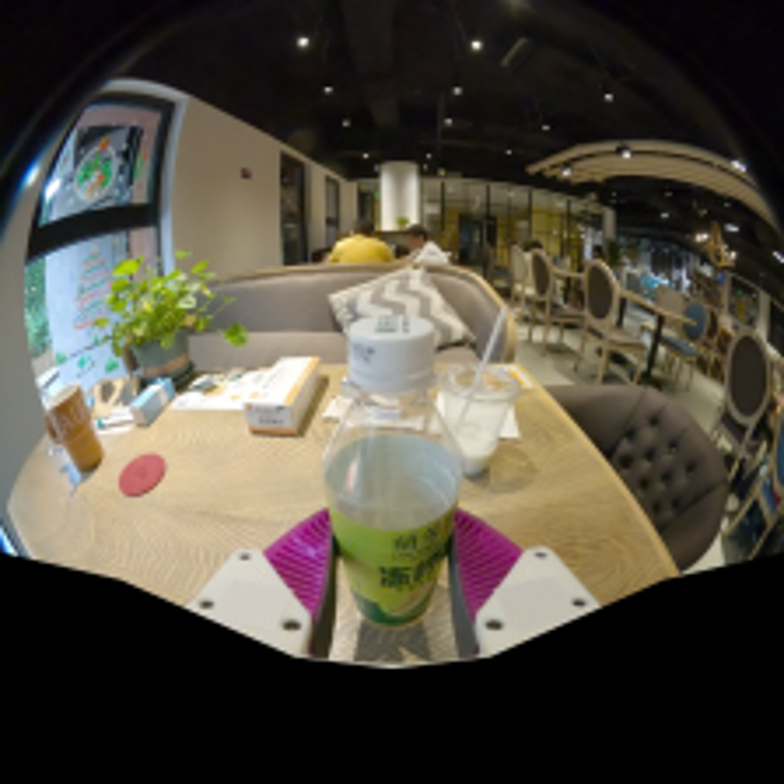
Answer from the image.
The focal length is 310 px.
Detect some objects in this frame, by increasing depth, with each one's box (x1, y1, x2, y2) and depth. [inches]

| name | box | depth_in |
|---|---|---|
| clear plastic cup | [438, 364, 522, 476] | 11.6 |
| small blue box | [130, 382, 168, 427] | 16.4 |
| white tissue box | [245, 357, 318, 434] | 16.4 |
| gray zigzag pillow | [329, 270, 476, 346] | 49.0 |
| gray sofa | [189, 262, 518, 371] | 57.1 |
| wooden dining chair | [574, 259, 648, 385] | 68.7 |
| wooden dining chair | [528, 248, 584, 354] | 106.2 |
| wooden dining chair | [511, 245, 536, 322] | 122.6 |

